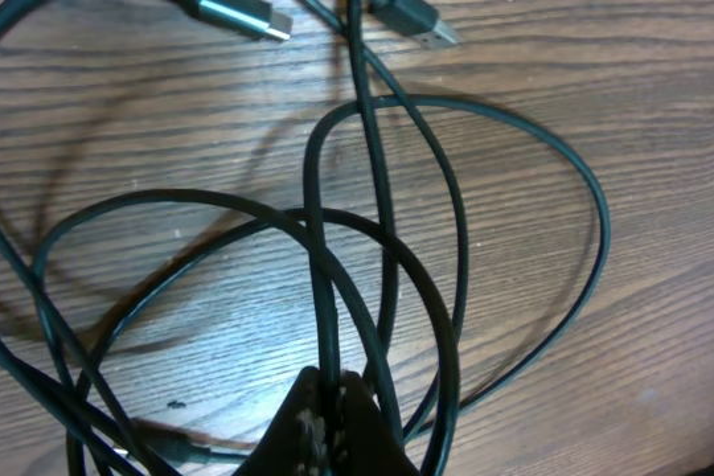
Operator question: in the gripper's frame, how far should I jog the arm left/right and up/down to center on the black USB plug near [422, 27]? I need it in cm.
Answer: 2.9 right / 7.3 up
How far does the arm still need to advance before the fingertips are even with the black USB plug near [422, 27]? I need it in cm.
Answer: 8.6
